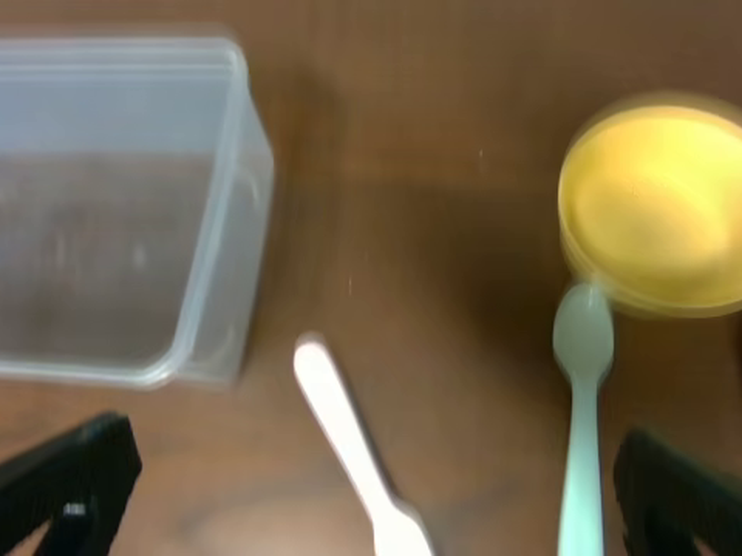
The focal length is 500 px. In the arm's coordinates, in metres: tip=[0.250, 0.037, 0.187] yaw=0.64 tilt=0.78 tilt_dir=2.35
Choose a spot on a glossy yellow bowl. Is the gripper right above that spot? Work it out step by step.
Glossy yellow bowl: pixel (679, 204)
Going straight down, the gripper lands at: (416, 456)
Error right in the picture ≈ 0.167 m
Error up in the picture ≈ 0.149 m
Picture right, in the arm's axes = (cos(yaw), sin(yaw)) = (cos(0.64), sin(0.64)) = (0.802, 0.597)
Picture up, in the arm's axes = (-sin(yaw), cos(yaw)) = (-0.597, 0.802)
Move = error right × picture right + error up × picture up = 0.167 × (0.802, 0.597) + 0.149 × (-0.597, 0.802) = (0.045, 0.219) m
New position = tip + move = (0.250, 0.037) + (0.045, 0.219) = (0.295, 0.256) m
Distance to move = √(0.045² + 0.219²) = 0.224 m
Lined up (within 0.02 m)? 0.224 ≥ 0.02, so no
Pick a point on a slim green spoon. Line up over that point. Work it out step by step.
Slim green spoon: pixel (582, 403)
Going straight down, the gripper lands at: (416, 456)
Error right in the picture ≈ 0.092 m
Error up in the picture ≈ 0.028 m
Picture right, in the arm's axes = (cos(yaw), sin(yaw)) = (cos(0.64), sin(0.64)) = (0.802, 0.597)
Picture up, in the arm's axes = (-sin(yaw), cos(yaw)) = (-0.597, 0.802)
Move = error right × picture right + error up × picture up = 0.092 × (0.802, 0.597) + 0.028 × (-0.597, 0.802) = (0.057, 0.077) m
New position = tip + move = (0.250, 0.037) + (0.057, 0.077) = (0.307, 0.114) m
Distance to move = √(0.057² + 0.077²) = 0.096 m
Lined up to begin with (within 0.02 m)? 0.096 ≥ 0.02, so no
